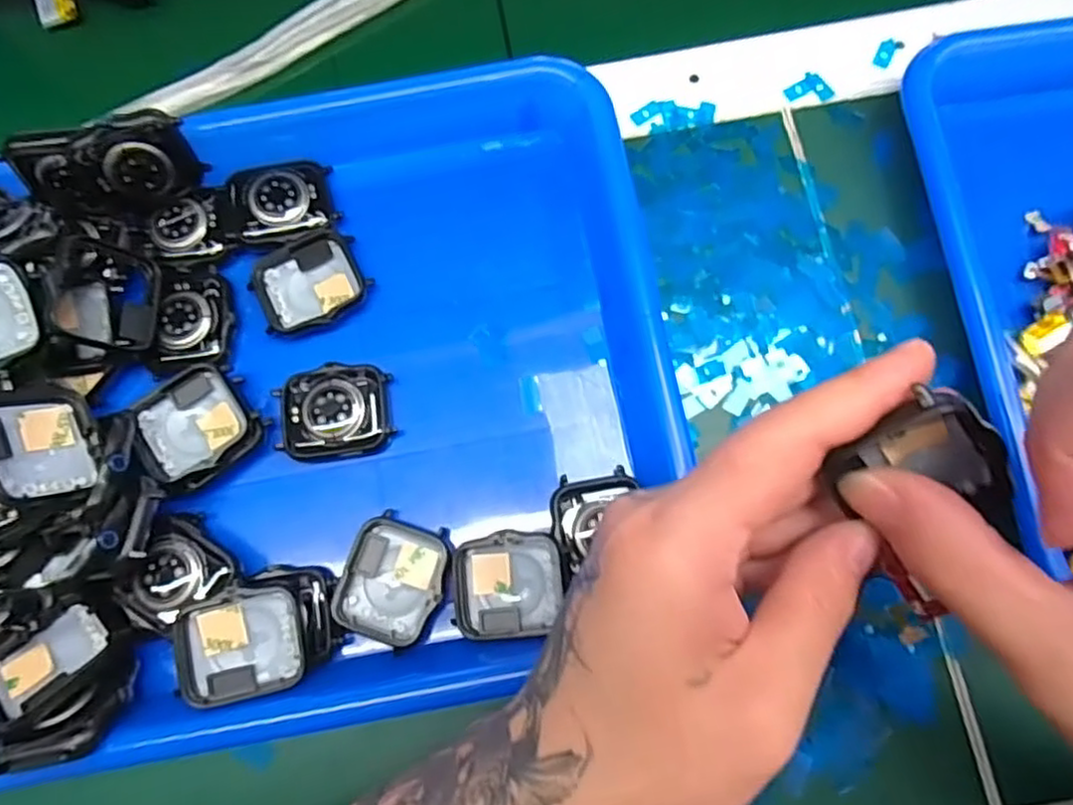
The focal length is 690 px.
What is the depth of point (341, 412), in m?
0.28
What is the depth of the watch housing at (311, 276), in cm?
29.5
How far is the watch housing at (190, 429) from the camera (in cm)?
27.3
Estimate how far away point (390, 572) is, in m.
0.26
